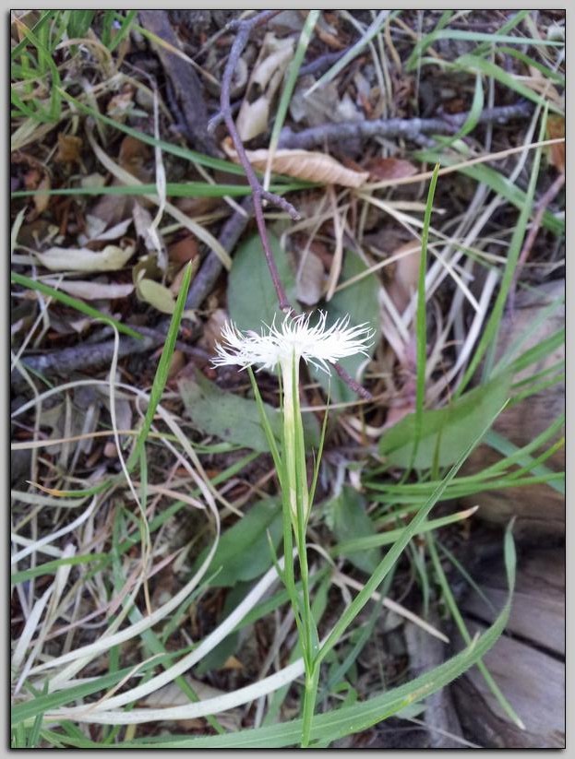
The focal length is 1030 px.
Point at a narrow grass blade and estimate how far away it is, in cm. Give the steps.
Pixel: (424, 315)
Endpoints: (410, 468), (437, 163)
Span in the image = sqrt((437 - 410)^2 + (468 - 163)^2) = 306 px
Real span ≈ 7.8 cm
Distance = focal length * real span / span in the image = 1030 * 7.8 / 306 = 26.3 cm
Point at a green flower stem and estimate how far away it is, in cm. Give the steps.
Pixel: (298, 527)
Endpoints: (290, 358), (306, 742)
Span in the image = sqrt((306 - 290)^2 + (742 - 358)^2) = 384 px
Real span ≈ 7.5 cm
Distance = focal length * real span / span in the image = 1030 * 7.5 / 384 = 20.1 cm
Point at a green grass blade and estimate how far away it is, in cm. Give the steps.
Pixel: (345, 715)
Endpoints: (42, 733), (508, 619)
Span in the image = sqrt((508 - 42)^2 + (733 - 619)^2) = 480 px
Real span ≈ 10.6 cm
Distance = focal length * real span / span in the image = 1030 * 10.6 / 480 = 22.7 cm
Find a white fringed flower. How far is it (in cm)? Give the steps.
Pixel: (288, 363)
Endpoints: (293, 317), (295, 533)
Span in the image = sqrt((295 - 293)^2 + (533 - 317)^2) = 216 px
Real span ≈ 4.4 cm
Distance = focal length * real span / span in the image = 1030 * 4.4 / 216 = 21.0 cm
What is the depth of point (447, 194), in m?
0.315
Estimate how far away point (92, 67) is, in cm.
27.9
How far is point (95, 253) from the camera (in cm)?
28.4
